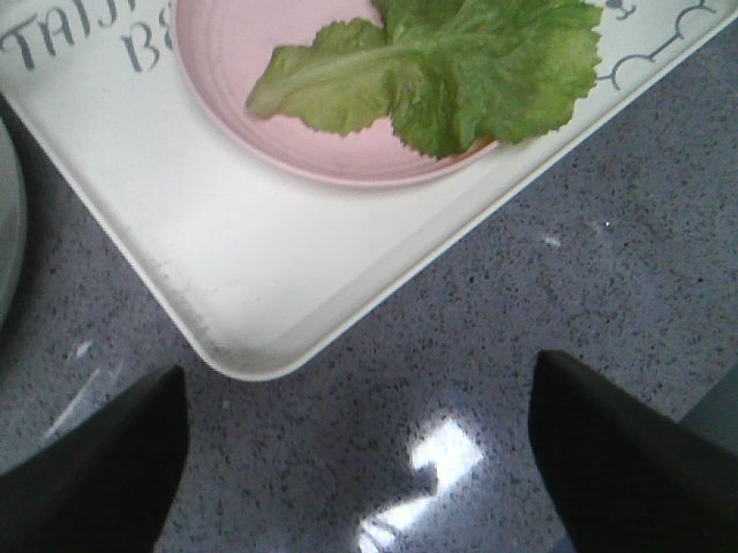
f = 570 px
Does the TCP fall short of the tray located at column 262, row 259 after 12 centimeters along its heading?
yep
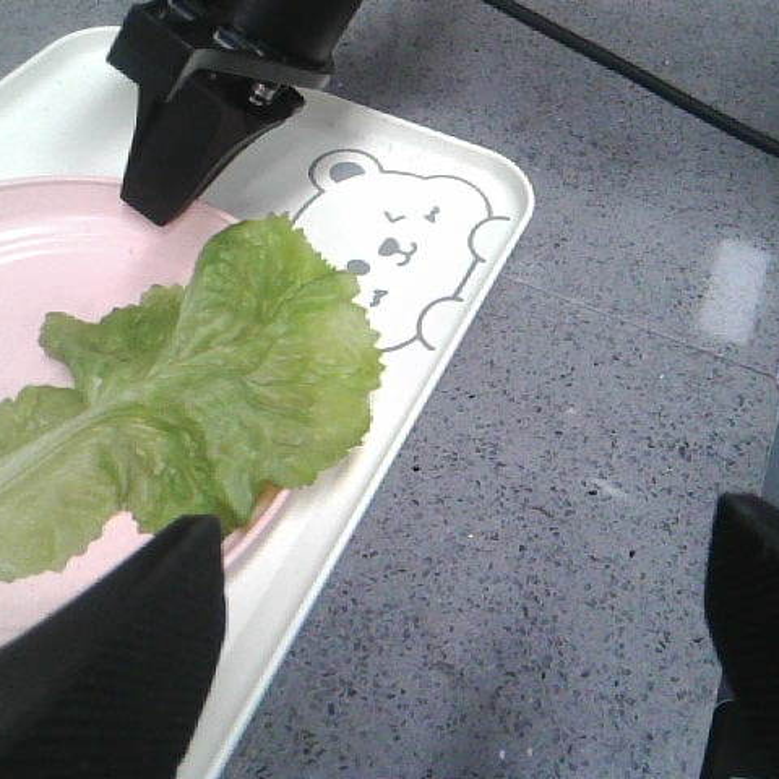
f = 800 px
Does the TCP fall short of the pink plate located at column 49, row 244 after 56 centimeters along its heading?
nope
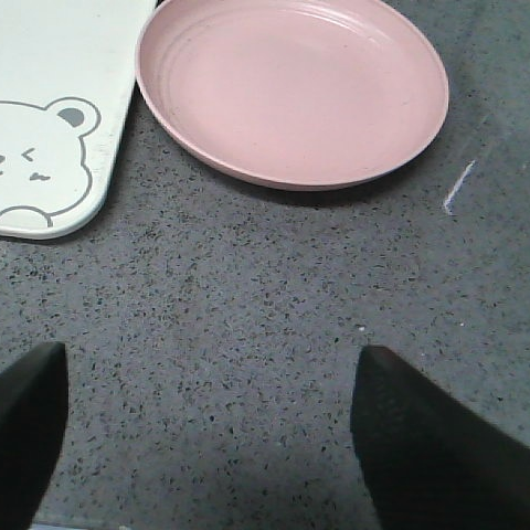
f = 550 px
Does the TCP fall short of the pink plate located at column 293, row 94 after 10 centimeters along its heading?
yep
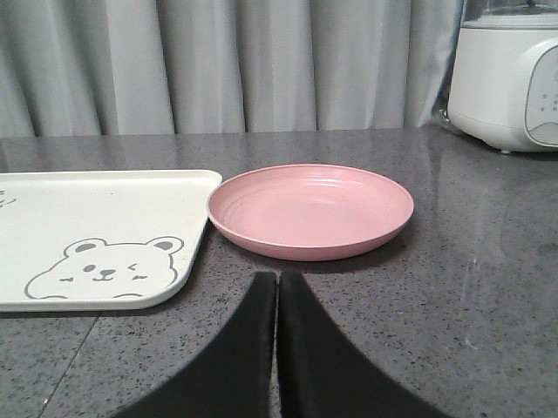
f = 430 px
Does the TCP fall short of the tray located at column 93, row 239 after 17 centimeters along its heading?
yep
